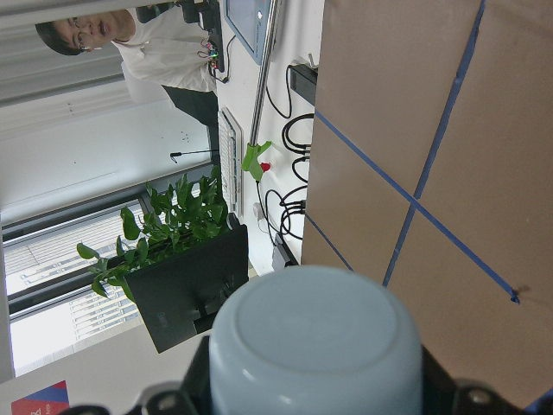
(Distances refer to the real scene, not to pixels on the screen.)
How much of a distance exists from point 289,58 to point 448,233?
509 mm

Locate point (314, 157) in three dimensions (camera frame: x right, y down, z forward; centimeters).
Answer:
(6.5, -8.8, 70.9)

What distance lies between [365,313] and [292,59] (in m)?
0.76

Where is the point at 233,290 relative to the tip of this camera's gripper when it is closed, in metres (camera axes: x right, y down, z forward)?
(-0.144, 0.190, 1.032)

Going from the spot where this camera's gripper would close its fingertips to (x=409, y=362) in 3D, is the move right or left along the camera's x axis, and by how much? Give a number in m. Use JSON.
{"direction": "right", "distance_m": 0.023}

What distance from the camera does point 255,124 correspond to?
0.93 metres

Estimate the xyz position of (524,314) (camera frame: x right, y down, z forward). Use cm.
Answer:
(25.7, 11.1, 41.7)

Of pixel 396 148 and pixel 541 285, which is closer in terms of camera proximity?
pixel 541 285

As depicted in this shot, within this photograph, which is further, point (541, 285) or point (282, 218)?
point (282, 218)

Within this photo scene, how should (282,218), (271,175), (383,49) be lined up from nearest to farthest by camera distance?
(383,49), (282,218), (271,175)

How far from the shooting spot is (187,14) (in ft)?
3.53

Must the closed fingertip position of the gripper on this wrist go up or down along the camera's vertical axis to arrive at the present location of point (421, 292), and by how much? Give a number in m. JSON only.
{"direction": "down", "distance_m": 0.062}

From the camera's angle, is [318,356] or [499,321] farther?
[499,321]

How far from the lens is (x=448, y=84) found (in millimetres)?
404

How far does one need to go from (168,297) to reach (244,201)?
0.50 m

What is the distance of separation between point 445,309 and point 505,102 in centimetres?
28.8

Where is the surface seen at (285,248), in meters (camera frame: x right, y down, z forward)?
(0.021, 0.121, 1.188)

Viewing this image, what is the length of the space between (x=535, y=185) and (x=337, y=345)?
0.34 meters

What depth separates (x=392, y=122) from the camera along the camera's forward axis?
0.50m

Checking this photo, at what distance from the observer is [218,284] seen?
1124mm

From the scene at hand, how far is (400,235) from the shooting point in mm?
564

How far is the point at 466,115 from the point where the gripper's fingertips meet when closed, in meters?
0.33

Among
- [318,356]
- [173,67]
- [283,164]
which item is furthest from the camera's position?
[173,67]

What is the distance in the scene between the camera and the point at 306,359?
0.10 meters

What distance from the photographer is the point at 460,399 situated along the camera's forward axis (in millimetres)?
105

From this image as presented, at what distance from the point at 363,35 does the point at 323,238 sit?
15.91 inches

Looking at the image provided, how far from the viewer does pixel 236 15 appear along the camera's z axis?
0.91m
